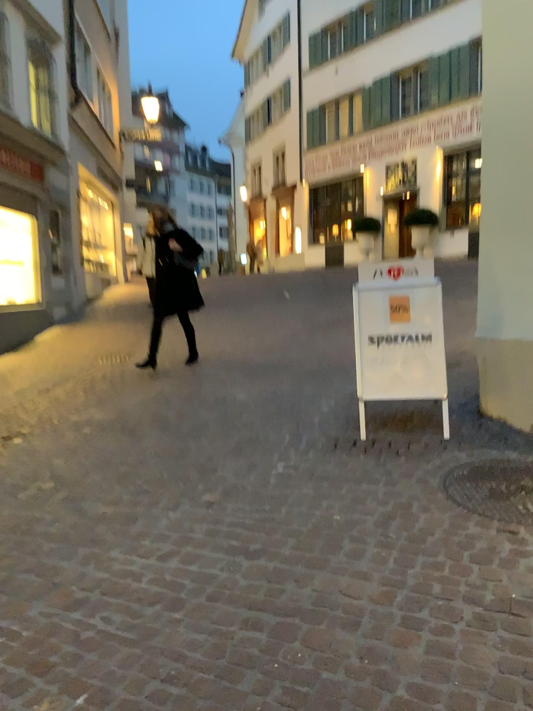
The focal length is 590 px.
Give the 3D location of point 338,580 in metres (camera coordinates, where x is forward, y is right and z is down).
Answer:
(2.16, 0.27, 0.85)

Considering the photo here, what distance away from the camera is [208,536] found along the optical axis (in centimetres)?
258

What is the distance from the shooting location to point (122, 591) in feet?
7.25

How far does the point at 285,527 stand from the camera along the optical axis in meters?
2.60

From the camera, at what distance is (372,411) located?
3898 mm

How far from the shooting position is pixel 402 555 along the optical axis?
2.30 metres

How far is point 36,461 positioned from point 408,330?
248 centimetres

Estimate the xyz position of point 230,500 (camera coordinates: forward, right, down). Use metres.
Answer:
(2.94, -0.17, 0.76)

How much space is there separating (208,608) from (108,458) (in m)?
1.79

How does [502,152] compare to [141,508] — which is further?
[502,152]

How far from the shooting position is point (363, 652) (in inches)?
70.0

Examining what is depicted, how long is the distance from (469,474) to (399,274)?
134 cm

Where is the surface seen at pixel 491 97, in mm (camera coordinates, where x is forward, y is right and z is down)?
(3631, 1393, -1543)

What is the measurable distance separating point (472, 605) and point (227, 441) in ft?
6.73

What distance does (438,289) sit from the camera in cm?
373

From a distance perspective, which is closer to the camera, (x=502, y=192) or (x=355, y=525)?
(x=355, y=525)

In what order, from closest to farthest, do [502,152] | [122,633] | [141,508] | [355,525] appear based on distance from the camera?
[122,633], [355,525], [141,508], [502,152]

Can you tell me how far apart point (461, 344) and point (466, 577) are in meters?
2.08

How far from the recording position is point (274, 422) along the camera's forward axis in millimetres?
4086

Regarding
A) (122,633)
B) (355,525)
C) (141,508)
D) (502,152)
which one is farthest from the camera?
(502,152)

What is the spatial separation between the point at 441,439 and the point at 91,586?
2162 mm

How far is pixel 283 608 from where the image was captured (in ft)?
6.64

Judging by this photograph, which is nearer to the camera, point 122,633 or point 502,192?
point 122,633
